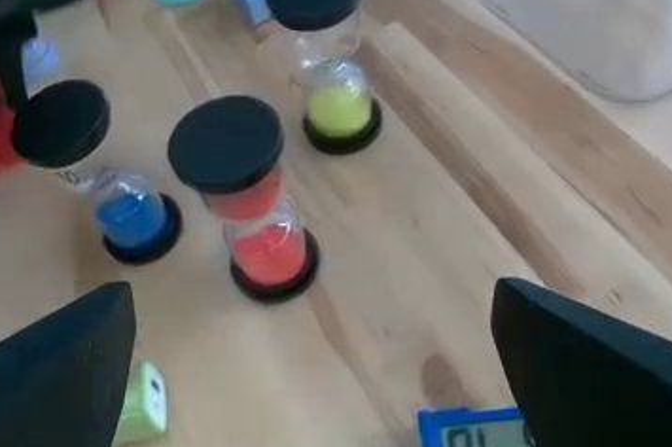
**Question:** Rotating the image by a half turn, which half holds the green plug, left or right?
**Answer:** Right.

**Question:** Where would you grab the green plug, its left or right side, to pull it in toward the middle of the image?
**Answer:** Right.

